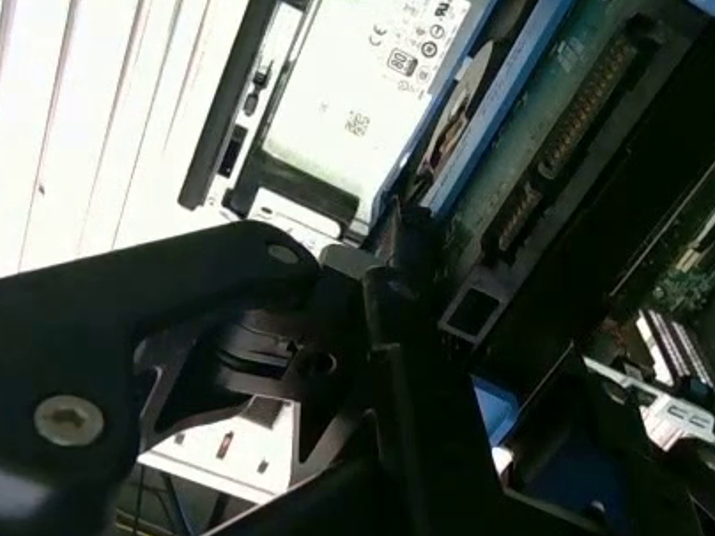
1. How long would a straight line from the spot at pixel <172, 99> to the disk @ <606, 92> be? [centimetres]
44.2 centimeters
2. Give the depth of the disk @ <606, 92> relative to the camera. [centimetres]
10.1 centimeters
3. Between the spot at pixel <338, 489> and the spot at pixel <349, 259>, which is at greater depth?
the spot at pixel <349, 259>
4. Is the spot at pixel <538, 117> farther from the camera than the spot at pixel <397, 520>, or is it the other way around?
the spot at pixel <538, 117>
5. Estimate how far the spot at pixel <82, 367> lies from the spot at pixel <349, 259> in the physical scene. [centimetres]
5.9 centimeters
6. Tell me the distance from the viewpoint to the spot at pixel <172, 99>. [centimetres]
50.3 centimeters
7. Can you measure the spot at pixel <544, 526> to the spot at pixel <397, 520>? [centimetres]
2.2 centimeters
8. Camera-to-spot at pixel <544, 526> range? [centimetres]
8.3 centimeters
